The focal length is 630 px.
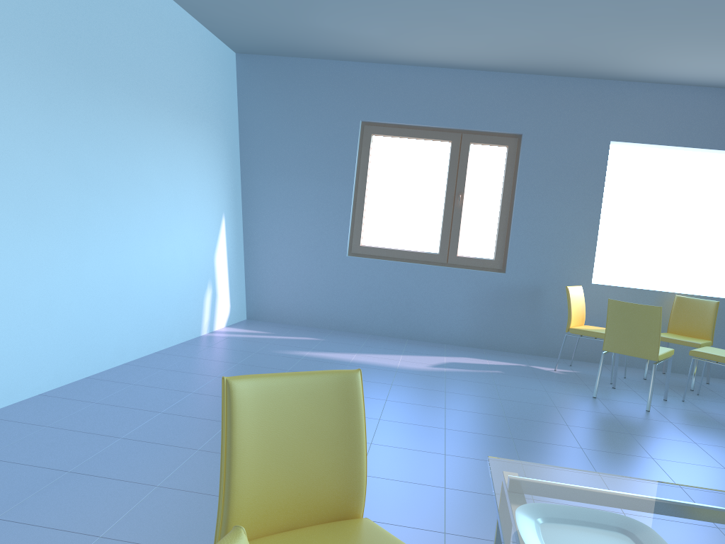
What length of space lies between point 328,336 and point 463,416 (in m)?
2.23

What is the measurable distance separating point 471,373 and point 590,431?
49.3 inches

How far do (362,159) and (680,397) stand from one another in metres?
3.31

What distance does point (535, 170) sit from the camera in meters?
5.62

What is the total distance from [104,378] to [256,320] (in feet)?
8.17

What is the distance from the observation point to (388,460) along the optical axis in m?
2.81

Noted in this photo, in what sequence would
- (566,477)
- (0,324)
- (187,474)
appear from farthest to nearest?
(0,324)
(187,474)
(566,477)

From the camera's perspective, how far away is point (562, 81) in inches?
218

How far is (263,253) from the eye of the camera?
236 inches

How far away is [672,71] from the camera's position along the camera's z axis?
5.03m

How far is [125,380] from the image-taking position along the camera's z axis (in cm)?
361

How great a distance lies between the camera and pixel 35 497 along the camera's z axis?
84.2 inches

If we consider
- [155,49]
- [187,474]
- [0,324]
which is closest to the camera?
[187,474]

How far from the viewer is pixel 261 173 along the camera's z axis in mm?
5954

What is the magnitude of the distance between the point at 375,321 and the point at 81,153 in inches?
127

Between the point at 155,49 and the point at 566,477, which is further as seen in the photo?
the point at 155,49

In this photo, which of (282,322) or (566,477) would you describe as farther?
(282,322)

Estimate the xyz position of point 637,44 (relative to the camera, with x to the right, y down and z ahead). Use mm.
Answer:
(1963, -1619, 4480)

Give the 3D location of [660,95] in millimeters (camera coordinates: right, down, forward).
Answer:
(2588, -1526, 5445)

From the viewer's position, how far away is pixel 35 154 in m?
2.99

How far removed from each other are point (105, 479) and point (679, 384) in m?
4.48

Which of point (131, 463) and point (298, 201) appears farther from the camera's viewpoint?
point (298, 201)

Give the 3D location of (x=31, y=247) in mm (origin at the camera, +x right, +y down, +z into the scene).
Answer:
(-1600, -118, 3036)
